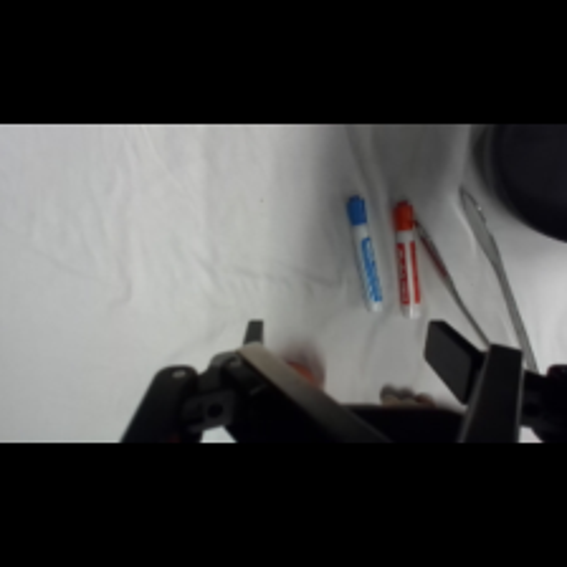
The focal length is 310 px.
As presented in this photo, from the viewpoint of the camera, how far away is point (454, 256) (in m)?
0.306

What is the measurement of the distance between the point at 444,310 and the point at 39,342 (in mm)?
497

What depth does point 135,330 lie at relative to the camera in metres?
0.380

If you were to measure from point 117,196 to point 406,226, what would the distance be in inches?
12.39

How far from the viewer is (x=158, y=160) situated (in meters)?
0.332

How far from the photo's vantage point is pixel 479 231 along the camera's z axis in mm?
299

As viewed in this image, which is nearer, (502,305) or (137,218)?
(502,305)

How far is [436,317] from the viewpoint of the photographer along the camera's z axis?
0.321 m

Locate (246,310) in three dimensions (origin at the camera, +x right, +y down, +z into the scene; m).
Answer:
(-0.044, 0.026, 0.355)

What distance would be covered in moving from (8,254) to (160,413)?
432 mm

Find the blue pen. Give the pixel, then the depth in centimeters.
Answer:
[365, 251], 31.5 centimeters

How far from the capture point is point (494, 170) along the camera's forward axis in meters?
0.283

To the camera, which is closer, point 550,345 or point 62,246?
point 550,345

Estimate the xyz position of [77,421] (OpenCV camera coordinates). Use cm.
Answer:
(-28.5, 18.5, 42.0)

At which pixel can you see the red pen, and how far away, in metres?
[406,254], 0.308 metres

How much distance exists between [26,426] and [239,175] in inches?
18.12

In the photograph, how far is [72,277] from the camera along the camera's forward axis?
37.5cm

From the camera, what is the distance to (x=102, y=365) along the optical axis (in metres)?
0.396

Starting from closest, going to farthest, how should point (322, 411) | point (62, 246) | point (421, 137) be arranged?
point (322, 411) < point (421, 137) < point (62, 246)
